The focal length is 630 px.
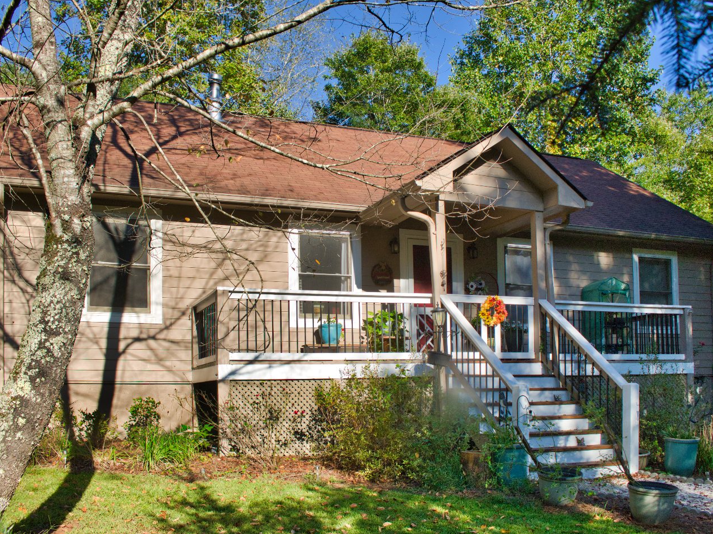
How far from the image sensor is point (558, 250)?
42.5 feet

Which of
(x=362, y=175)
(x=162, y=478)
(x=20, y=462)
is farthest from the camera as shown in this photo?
(x=162, y=478)

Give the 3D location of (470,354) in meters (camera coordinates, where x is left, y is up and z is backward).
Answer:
(-1.78, -1.37, -9.86)

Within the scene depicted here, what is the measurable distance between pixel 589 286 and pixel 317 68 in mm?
15146

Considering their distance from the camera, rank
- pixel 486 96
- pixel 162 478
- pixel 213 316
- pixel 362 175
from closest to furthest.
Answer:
pixel 362 175, pixel 162 478, pixel 213 316, pixel 486 96

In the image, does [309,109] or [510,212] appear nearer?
[510,212]

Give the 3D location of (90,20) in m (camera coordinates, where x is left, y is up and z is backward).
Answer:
(2.68, 2.50, -6.40)

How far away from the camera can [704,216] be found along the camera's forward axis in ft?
88.8

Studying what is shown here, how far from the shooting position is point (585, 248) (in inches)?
521

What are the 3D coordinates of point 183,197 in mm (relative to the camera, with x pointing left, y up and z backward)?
(2653, 1066, -9719)

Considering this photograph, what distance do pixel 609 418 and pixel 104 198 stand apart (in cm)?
835

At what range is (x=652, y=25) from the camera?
2123mm

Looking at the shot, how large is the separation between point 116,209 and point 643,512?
301 inches

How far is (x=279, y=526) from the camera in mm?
5596

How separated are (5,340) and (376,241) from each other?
20.2ft

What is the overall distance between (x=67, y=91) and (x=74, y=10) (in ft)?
9.70

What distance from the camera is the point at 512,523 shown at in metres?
5.82

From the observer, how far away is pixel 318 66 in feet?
78.2

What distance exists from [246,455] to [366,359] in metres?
2.14

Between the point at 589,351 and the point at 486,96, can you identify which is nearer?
the point at 589,351

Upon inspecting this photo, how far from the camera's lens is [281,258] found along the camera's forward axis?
1063cm

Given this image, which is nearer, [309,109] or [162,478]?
[162,478]

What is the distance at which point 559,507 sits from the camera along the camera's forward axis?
650 centimetres
